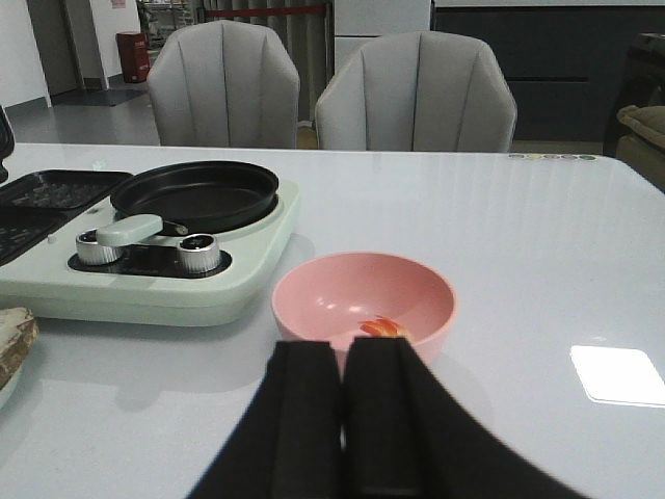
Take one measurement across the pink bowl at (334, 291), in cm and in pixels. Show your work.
Actual span ≈ 12.7 cm
Edge pixels: (274, 313), (455, 304)
Apparent span = √((455 - 274)² + (313 - 304)²) = 181 px
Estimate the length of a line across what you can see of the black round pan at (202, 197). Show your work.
Actual span ≈ 15.7 cm
Edge pixels: (111, 202), (275, 193)
Apparent span = √((275 - 111)² + (202 - 193)²) = 164 px
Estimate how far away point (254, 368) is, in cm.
38.5
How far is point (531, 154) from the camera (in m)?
0.858
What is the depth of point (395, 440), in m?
0.082
